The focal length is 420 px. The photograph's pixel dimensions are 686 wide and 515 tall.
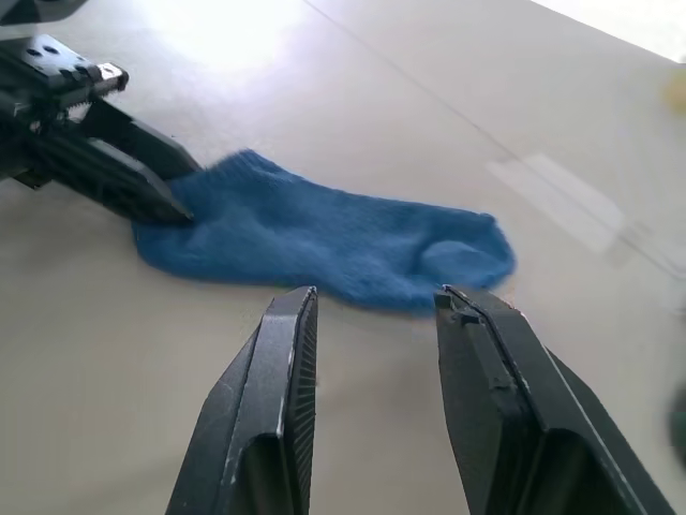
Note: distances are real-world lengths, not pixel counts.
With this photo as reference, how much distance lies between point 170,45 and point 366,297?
0.290 metres

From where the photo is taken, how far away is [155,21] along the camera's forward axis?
1.233 feet

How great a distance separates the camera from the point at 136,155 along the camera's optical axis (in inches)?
8.32

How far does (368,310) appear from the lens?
0.604 feet

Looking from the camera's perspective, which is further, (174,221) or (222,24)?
(222,24)

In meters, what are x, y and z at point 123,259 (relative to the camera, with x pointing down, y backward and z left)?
(0.001, -0.183, 0.093)

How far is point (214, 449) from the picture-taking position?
0.057 meters

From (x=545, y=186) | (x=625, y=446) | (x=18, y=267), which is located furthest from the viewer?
(x=545, y=186)

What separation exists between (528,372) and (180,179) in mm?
186

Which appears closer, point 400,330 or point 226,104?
point 400,330

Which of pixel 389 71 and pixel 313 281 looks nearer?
pixel 313 281

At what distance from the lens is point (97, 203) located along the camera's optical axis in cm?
20.4

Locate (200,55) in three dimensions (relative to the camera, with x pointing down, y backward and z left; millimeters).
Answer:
(-163, -339, 110)

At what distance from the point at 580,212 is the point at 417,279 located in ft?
0.440

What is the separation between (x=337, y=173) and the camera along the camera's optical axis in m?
0.251

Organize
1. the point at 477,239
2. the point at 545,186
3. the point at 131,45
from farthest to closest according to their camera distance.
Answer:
1. the point at 131,45
2. the point at 545,186
3. the point at 477,239

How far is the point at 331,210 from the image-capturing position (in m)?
0.217

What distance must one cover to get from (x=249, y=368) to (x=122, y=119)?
0.190m

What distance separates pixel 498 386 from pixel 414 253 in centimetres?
14.0

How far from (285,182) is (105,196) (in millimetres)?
83

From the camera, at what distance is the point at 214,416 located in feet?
0.202

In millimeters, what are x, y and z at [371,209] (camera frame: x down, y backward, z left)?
(-25, -220, -18)

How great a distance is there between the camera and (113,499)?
0.119 metres
